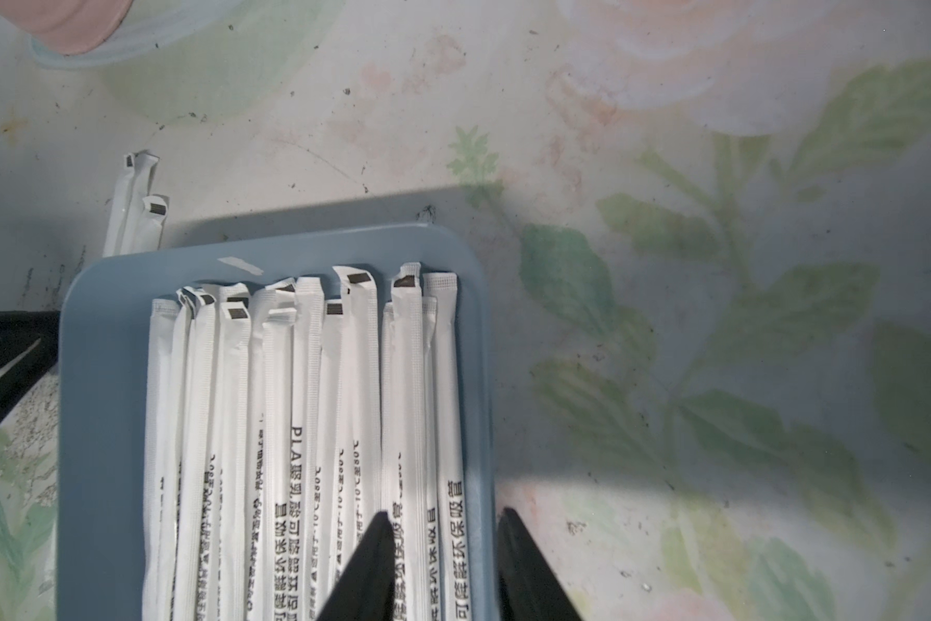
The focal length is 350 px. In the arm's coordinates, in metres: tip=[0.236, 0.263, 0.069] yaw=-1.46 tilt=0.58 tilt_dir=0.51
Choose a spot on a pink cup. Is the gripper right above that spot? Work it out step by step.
Pink cup: at (72, 24)
Spot straight below the gripper: (470, 459)
Gap right in the image ≈ -0.227 m
Gap up in the image ≈ 0.214 m
Image right, in the arm's axes = (cos(yaw), sin(yaw)) = (cos(-1.46), sin(-1.46)) = (0.111, -0.994)
Image up, in the arm's axes = (-sin(yaw), cos(yaw)) = (0.994, 0.111)
Move = gap right × image right + gap up × image up = -0.227 × (0.111, -0.994) + 0.214 × (0.994, 0.111) = (0.188, 0.249) m
Target = tip + move = (0.236, 0.263) + (0.188, 0.249) = (0.424, 0.512) m
Distance to move = √(0.188² + 0.249²) = 0.312 m
Lined up (within 0.02 m)? 0.312 ≥ 0.02, so no
